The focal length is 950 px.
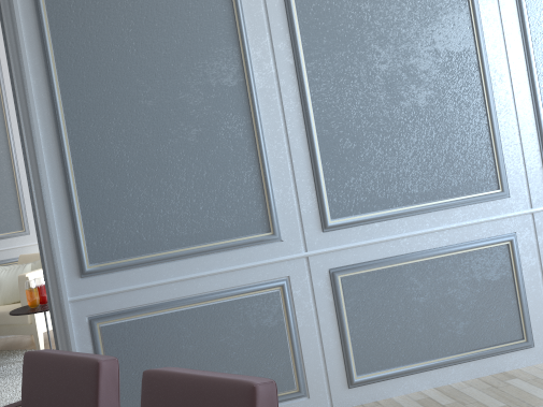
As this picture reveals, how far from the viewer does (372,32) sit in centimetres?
400

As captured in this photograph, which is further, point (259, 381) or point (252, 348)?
point (252, 348)

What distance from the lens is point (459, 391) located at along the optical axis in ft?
13.1

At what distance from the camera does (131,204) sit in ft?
12.5

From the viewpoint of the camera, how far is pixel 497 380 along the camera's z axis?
4060 mm

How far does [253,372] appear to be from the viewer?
155 inches

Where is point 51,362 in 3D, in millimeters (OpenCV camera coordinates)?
(-659, 474, 2869)

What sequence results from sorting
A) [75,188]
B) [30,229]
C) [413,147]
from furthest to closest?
[30,229], [413,147], [75,188]

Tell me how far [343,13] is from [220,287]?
1.25 m

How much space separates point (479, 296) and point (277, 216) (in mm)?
954

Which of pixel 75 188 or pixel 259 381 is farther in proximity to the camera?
pixel 75 188

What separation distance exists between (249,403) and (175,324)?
1.74 m

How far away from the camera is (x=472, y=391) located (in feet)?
13.0

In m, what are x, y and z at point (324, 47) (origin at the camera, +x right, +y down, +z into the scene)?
(0.22, -0.65, 3.95)

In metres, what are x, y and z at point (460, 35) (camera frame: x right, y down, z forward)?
(0.81, -0.72, 4.08)

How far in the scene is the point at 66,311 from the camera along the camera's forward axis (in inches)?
148

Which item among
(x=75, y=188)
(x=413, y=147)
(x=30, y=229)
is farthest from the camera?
(x=30, y=229)

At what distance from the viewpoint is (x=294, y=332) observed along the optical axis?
3.96 metres

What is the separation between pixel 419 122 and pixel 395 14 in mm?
473

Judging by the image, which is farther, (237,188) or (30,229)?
(30,229)

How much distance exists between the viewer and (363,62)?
3.99m

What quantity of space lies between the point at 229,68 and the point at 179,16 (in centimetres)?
29

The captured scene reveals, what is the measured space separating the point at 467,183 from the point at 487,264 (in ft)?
1.19
